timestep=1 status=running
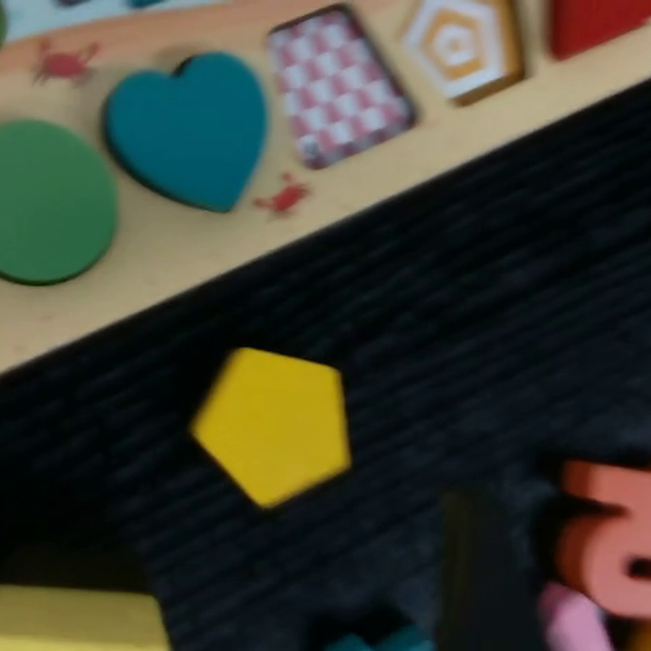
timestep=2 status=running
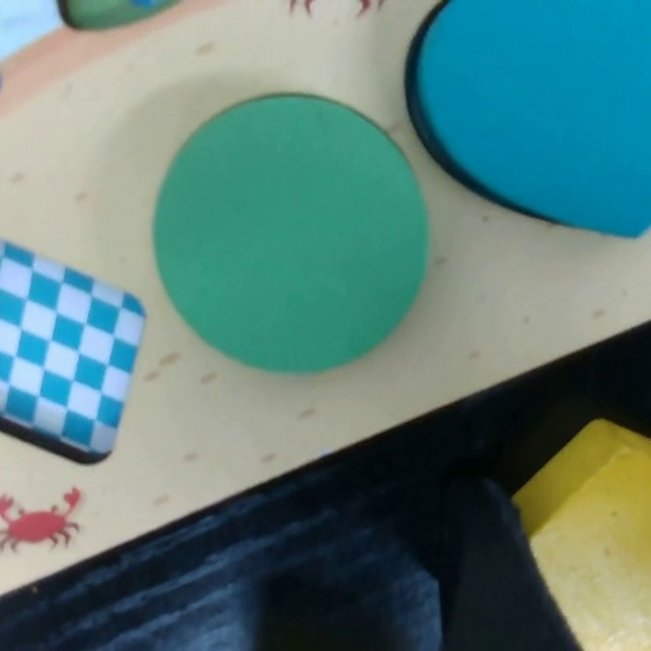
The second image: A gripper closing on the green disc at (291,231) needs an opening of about 33mm.
